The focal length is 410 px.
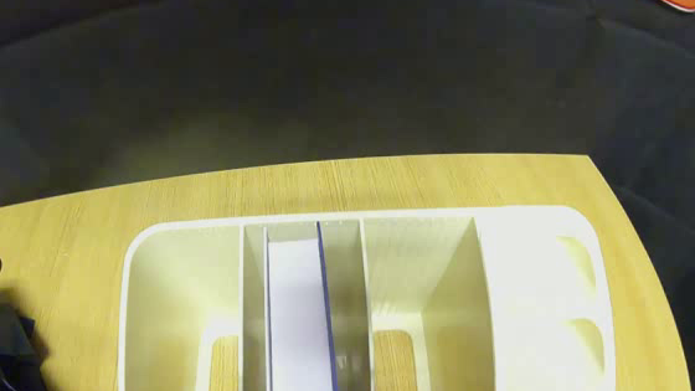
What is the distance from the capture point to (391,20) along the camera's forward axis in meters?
0.321

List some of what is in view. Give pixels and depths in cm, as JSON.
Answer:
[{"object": "bookshelf", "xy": [533, 332], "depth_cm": 22.9}]

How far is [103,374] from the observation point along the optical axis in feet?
1.069

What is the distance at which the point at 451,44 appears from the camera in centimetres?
34.8

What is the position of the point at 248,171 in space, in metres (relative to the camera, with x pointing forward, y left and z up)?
(0.529, 0.132, 0.038)

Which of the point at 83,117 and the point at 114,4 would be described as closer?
the point at 114,4

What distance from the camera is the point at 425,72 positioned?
15.19 inches

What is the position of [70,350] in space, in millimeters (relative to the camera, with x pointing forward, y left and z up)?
(341, 316, -194)

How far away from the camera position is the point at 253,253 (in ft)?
0.875

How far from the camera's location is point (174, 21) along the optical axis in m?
0.288

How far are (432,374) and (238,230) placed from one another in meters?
0.251

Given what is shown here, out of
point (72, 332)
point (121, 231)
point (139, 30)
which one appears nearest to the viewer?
point (139, 30)

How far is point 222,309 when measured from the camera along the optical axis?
360mm

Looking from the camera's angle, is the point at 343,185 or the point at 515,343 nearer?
the point at 515,343

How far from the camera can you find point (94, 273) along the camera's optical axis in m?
0.417

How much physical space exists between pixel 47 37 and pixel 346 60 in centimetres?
27.9

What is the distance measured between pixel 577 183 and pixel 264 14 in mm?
502

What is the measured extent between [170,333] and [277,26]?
32.0cm
